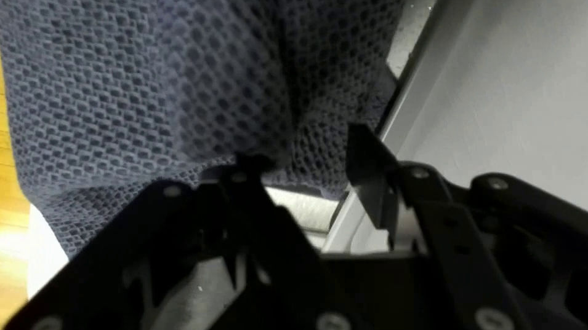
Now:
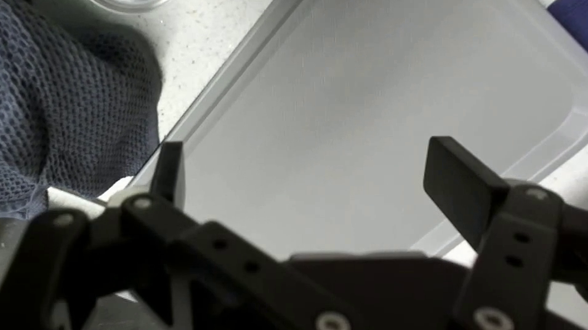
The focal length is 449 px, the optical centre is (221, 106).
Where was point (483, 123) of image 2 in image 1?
out of view
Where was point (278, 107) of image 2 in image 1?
out of view
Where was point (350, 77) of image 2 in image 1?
out of view
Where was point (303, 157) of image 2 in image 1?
out of view
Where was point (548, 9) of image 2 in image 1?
out of view
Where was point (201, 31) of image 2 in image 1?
out of view
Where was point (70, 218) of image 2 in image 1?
on the gripper
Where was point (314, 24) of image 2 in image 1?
out of view
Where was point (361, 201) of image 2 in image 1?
out of view
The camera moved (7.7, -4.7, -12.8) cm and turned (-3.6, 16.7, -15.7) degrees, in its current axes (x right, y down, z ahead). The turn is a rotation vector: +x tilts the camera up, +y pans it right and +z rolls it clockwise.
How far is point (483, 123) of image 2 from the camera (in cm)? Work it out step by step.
Match in image 1: out of view, so can't triangulate
Estimated depth ≈ 37.9 cm
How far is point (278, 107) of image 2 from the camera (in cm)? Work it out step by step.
Match in image 1: out of view, so can't triangulate
Estimated depth ≈ 35.2 cm
